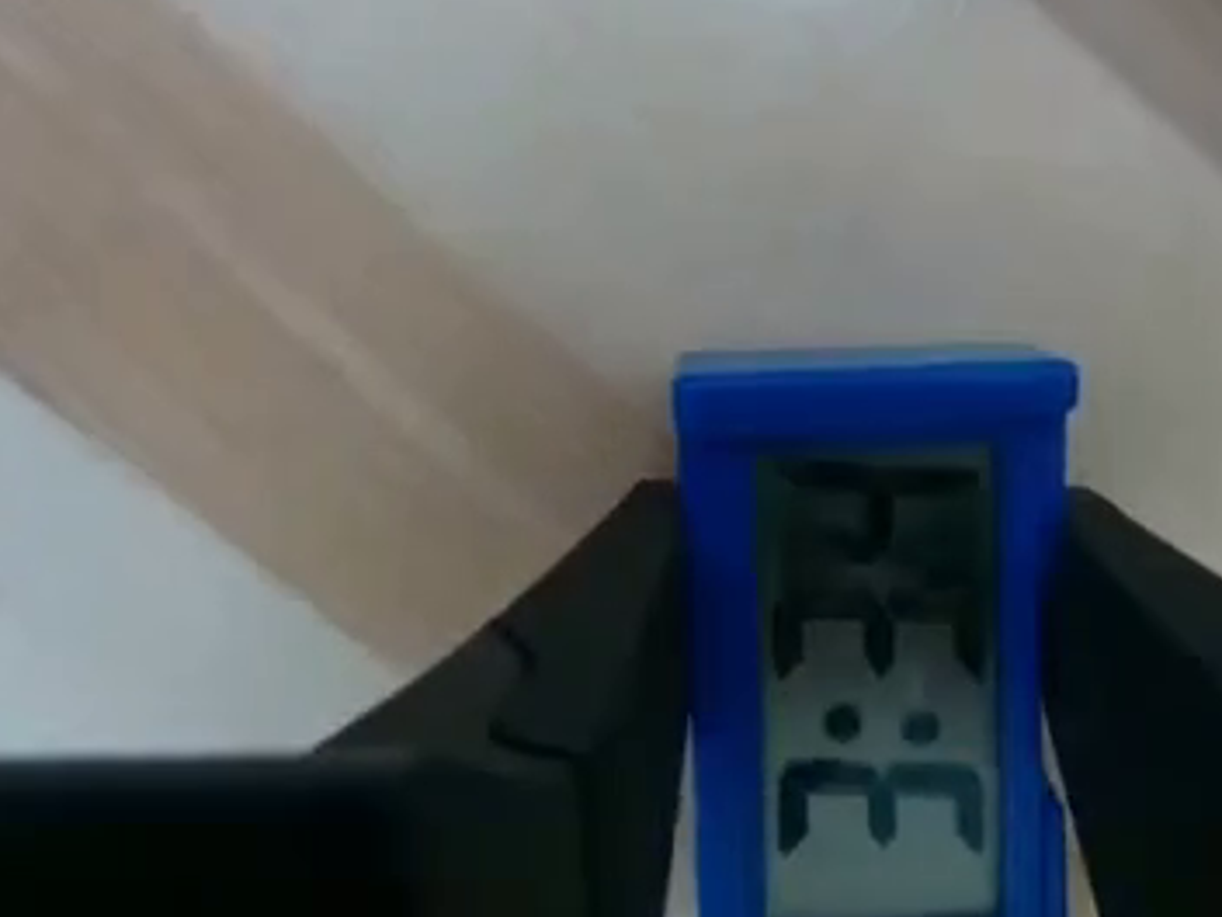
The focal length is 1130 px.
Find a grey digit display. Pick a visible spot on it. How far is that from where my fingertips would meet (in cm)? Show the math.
Where the fingertips would meet: at (869, 535), depth ≈ 10.9 cm
Grey digit display: at (876, 522), depth ≈ 9.8 cm
Forward = object depth - fingertip depth = 9.8 - 10.9 = -1.1 cm
Right of the fingertips ≈ 0.0 cm
Down from the fingertips ≈ -0.3 cm
Distance = √(forward² + right² + down²) = √((-1.1)² + 0.0² + (-0.3)²) = 1.1 cm
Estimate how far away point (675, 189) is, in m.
0.109
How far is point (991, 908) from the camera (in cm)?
10.0
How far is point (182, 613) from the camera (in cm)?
11.2
